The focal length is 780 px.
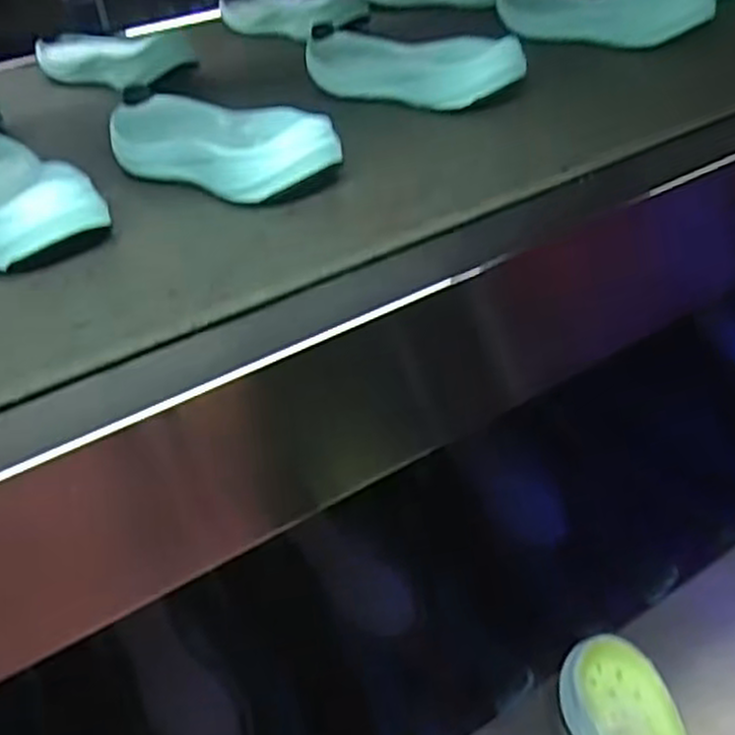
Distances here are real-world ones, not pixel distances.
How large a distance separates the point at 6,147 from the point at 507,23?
49.1 cm

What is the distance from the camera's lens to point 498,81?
0.578 metres

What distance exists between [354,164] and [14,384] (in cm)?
27.2

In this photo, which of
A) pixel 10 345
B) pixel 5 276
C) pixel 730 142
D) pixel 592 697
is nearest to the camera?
pixel 10 345

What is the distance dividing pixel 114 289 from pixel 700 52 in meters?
0.583

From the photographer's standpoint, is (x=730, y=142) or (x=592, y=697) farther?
(x=592, y=697)

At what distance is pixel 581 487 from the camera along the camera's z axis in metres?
0.837

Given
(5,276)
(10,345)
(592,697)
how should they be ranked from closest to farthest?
(10,345) → (5,276) → (592,697)

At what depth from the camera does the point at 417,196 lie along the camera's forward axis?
46.1 cm

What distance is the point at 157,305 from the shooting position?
0.388m

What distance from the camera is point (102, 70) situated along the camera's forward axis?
0.775m

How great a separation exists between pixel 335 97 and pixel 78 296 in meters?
0.338

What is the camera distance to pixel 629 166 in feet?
1.553

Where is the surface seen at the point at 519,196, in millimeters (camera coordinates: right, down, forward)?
(87, -98, 444)

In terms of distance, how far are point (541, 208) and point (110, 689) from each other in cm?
57.7

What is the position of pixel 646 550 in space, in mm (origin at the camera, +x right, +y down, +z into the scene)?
(294, 193, 821)

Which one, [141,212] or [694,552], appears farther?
[694,552]

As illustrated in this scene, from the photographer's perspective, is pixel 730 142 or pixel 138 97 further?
pixel 138 97

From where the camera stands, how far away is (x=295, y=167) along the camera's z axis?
47.4 centimetres

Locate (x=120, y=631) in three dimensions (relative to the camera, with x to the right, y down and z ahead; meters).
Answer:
(-0.234, 0.250, 0.738)

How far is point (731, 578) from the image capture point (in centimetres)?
73.1

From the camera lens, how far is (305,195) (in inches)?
19.29

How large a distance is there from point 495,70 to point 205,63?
0.404 m
